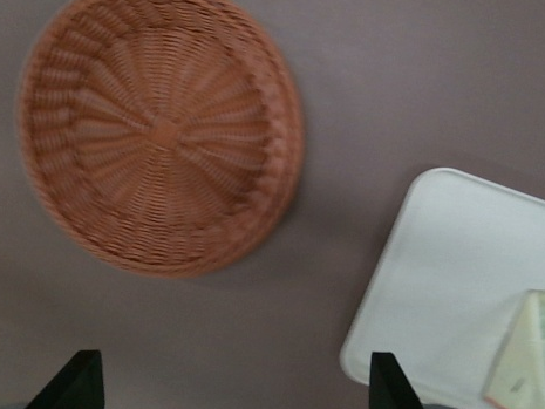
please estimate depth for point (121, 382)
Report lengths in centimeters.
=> 57.6 centimeters.
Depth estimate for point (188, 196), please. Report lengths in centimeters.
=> 50.0 centimeters.
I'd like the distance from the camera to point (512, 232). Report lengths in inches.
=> 18.8 inches.
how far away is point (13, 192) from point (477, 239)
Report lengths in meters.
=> 0.533 meters.
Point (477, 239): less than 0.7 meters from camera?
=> Yep.
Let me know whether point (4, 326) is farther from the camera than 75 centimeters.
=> Nope.
